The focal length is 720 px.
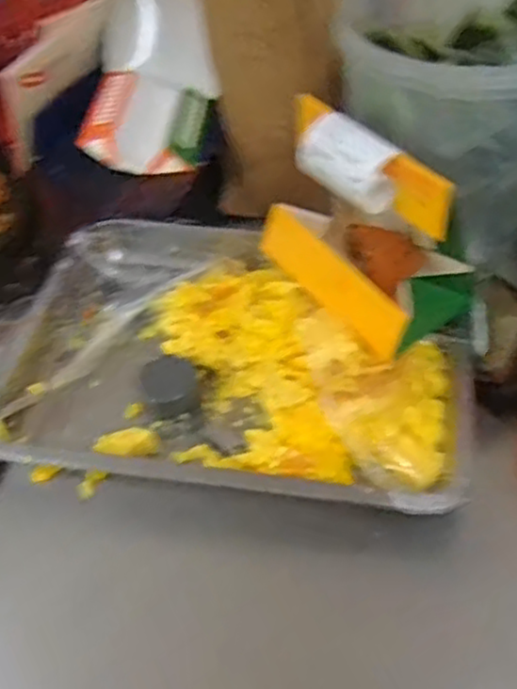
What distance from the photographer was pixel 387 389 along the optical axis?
58.3 centimetres

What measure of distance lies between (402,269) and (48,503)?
0.36m

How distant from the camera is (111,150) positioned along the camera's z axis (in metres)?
0.66

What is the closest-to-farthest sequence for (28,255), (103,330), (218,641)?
(218,641)
(103,330)
(28,255)

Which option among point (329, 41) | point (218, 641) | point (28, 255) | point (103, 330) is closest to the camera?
point (218, 641)

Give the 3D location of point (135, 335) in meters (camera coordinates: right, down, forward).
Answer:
(-0.119, -0.010, 0.700)

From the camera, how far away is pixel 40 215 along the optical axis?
0.81 m

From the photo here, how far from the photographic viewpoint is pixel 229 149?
732mm

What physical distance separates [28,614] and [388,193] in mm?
421

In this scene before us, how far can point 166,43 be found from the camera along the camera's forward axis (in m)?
0.90

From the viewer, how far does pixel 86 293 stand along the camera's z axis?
0.71 meters

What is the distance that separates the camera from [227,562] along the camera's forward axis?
1.976ft

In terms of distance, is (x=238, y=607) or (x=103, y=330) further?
(x=103, y=330)

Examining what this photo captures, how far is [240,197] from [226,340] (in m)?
0.19

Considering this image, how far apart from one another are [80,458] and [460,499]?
0.29 meters

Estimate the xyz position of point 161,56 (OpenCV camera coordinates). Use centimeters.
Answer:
(-12.5, -37.3, 90.4)

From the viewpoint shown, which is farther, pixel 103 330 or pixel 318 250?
pixel 103 330

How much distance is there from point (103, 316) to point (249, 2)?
12.90 inches

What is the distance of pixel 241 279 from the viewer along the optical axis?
0.69 metres

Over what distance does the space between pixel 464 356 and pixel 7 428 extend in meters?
0.38

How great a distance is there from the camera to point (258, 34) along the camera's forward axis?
0.62m

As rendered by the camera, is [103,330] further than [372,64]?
Yes

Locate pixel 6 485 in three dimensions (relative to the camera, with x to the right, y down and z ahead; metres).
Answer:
(-0.206, 0.114, 0.608)
